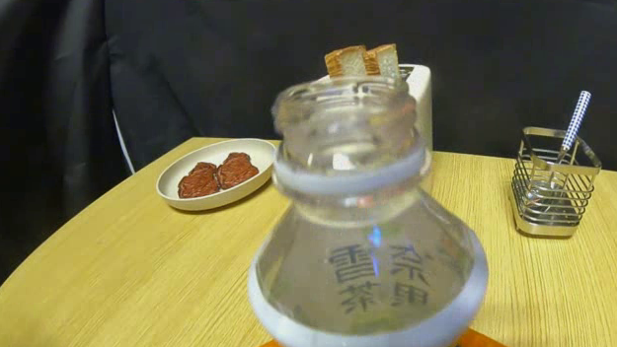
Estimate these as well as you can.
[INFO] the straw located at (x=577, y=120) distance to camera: 0.259 m
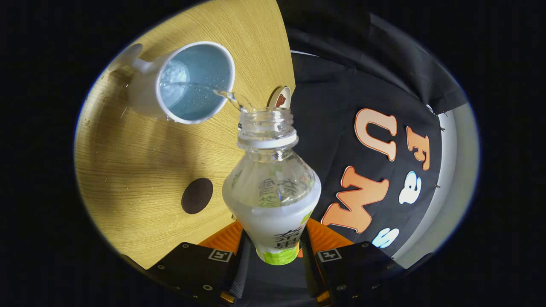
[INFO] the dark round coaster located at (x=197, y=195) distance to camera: 0.311 m
